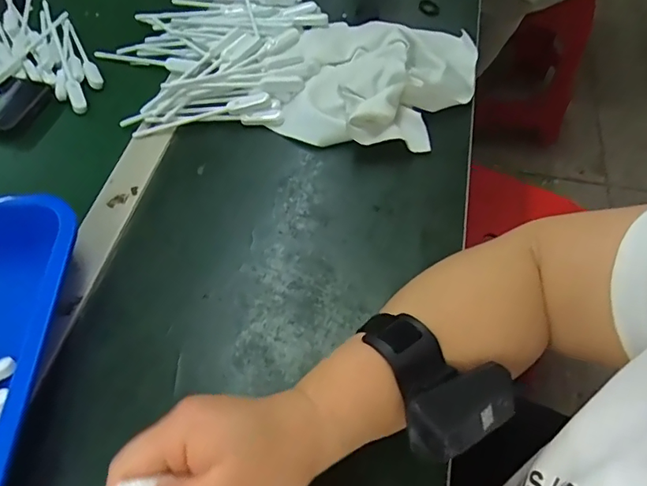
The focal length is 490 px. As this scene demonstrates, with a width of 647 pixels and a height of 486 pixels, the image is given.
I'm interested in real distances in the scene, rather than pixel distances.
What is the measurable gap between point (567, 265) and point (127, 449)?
0.923 ft

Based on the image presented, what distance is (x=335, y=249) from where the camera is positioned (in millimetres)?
425

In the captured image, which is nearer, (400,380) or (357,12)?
(400,380)

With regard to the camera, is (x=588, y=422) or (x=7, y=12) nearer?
(x=588, y=422)

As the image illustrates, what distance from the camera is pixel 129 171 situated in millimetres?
474

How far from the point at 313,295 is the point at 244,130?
207 millimetres

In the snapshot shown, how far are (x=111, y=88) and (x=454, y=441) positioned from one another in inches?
20.01

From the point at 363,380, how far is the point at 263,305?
0.140 meters

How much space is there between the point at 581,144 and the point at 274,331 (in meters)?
1.258

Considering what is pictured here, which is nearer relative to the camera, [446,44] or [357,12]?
[446,44]

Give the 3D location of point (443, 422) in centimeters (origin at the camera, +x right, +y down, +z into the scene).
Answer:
(6.2, 9.2, 25.7)

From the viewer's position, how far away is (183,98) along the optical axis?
0.513m

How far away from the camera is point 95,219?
17.65 inches

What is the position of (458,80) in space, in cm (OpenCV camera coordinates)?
(14.2, -17.2, 51.7)

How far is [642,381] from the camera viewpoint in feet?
0.810

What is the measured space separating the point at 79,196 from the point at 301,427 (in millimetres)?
335

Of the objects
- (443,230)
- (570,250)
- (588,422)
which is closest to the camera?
(588,422)

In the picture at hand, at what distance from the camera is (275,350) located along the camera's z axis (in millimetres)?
376

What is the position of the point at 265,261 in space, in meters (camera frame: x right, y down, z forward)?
(-0.049, 0.016, 0.418)

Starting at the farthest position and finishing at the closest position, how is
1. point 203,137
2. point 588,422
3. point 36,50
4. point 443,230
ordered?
point 36,50, point 203,137, point 443,230, point 588,422

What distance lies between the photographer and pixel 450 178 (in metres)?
0.466

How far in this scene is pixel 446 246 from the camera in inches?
17.19

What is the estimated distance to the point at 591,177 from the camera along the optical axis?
4.556ft
